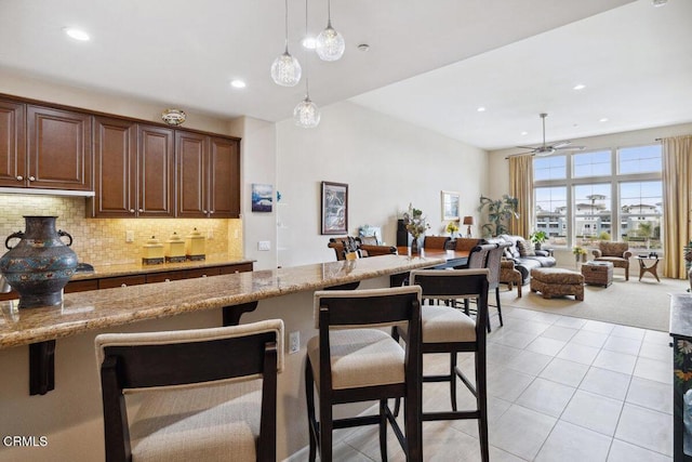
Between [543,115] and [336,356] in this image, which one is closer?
[336,356]

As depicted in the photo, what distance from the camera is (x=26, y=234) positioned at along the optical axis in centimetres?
109

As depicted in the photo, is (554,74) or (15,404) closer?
(15,404)

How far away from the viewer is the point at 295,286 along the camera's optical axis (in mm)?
1454

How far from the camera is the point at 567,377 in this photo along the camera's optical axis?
2838mm

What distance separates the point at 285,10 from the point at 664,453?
3527 millimetres

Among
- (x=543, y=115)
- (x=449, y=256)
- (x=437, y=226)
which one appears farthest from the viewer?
(x=437, y=226)

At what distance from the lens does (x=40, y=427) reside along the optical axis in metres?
1.11

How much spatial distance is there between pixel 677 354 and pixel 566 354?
6.99 feet

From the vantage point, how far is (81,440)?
3.90 ft

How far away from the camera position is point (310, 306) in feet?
6.23

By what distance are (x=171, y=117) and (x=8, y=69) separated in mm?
1309

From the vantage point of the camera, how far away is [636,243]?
831 centimetres

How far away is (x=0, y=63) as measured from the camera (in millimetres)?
2797

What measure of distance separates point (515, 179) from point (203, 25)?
31.9 feet

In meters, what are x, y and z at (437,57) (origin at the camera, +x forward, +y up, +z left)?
(2.88, 1.49, -0.79)

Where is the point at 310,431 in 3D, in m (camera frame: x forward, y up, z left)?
(1.62, -0.97, 0.17)

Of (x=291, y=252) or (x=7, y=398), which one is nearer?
(x=7, y=398)

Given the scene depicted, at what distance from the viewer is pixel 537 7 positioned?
2.17 metres

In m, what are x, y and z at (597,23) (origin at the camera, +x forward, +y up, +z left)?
(3.61, 2.25, -2.72)

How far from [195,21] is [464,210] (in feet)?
27.7

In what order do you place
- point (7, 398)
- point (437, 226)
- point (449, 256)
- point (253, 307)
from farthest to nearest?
point (437, 226) > point (449, 256) > point (253, 307) > point (7, 398)

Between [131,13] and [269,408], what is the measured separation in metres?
2.59
